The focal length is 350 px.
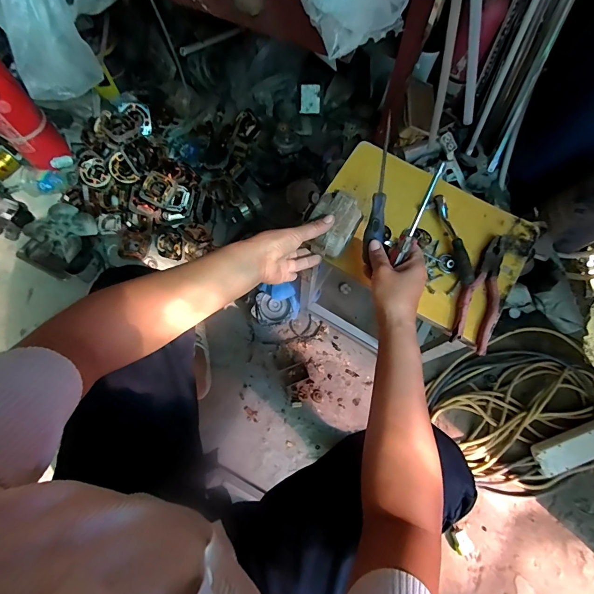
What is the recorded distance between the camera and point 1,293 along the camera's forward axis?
0.992 m

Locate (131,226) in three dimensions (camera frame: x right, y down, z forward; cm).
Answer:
(-46.9, -19.8, 100.5)

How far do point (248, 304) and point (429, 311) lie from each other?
0.510 meters

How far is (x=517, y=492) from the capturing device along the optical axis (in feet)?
2.738

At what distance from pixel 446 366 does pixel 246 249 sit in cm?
70.5

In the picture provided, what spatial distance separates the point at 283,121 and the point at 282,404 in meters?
0.876

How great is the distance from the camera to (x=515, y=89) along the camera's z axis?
3.130ft

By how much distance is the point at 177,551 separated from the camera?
10.95 inches

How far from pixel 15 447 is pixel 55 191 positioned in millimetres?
1098

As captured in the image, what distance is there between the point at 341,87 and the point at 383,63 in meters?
0.155

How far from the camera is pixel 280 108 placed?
3.787 feet

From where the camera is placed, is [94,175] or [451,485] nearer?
[451,485]

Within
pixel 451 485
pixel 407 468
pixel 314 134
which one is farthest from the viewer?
pixel 314 134

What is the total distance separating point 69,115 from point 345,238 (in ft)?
3.763

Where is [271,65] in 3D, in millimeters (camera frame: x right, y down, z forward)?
(-79, -717, 1112)

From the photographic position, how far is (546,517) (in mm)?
817

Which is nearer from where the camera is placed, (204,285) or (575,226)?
(204,285)

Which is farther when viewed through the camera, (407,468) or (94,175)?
(94,175)

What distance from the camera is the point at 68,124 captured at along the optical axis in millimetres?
1158

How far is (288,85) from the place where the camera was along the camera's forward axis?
3.736ft

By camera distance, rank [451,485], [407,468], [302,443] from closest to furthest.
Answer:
[407,468], [451,485], [302,443]

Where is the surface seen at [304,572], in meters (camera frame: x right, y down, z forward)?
(0.009, 0.319, 0.400)

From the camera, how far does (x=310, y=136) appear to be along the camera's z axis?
1141 mm
